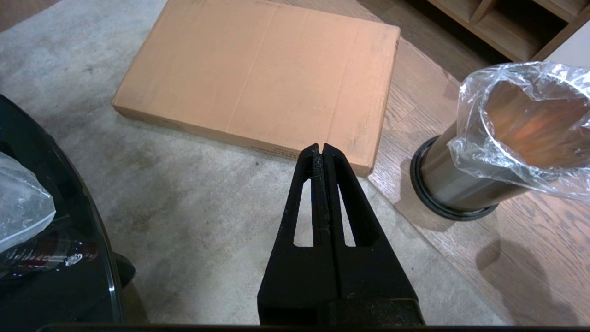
What is the direct line distance between point x=386, y=103 and point x=426, y=156? Measure in centimetres.
17.0 cm

From where this photo was taken, how far away is point x=81, y=197? Measure in centimetres.
32.2 cm

Estimate the distance between the camera and point x=262, y=138. Measure in centimetres.
74.4 cm

Point x=41, y=68 nearer to the lens than point x=426, y=156? Yes or no?
no

Check which of point x=88, y=237 and point x=101, y=75 is farther from the camera.
point x=101, y=75

i need the depth for point x=386, y=103
Measure in centimetres.
78.6 cm

